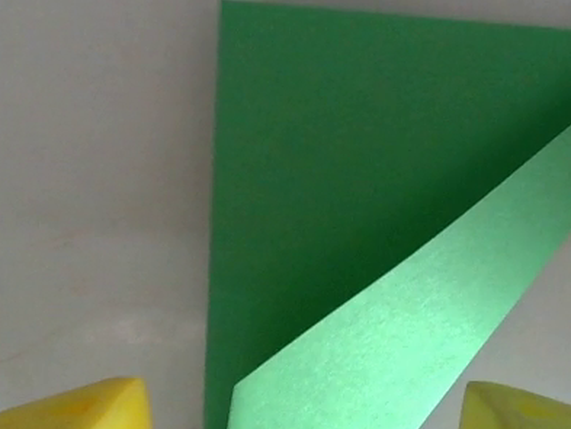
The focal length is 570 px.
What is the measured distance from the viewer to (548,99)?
10.2 cm

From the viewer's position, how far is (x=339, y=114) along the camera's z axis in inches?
4.04

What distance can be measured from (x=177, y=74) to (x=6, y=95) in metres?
0.035

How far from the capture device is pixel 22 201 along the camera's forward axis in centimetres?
12.1

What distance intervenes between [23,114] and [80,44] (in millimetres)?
19

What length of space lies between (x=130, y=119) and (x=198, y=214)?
0.023 m

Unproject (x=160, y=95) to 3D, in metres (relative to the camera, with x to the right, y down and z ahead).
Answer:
(-0.024, -0.023, 0.112)

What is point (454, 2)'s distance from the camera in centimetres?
10.3

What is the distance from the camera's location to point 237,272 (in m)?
0.112

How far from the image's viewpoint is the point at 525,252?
108 millimetres

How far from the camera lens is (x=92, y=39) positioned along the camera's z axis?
0.109 metres

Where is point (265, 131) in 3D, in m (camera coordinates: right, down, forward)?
(-0.004, -0.015, 0.104)

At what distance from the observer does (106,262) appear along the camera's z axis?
0.411ft

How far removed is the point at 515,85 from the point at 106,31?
3.01 inches

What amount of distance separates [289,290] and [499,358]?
52 mm

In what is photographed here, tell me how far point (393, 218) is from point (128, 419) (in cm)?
5.7

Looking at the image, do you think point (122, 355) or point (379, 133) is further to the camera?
point (122, 355)

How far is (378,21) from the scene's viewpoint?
0.321 ft

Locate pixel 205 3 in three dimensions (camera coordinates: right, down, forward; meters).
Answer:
(-0.015, -0.039, 0.105)

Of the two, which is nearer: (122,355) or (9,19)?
(9,19)

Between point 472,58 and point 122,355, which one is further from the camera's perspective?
point 122,355
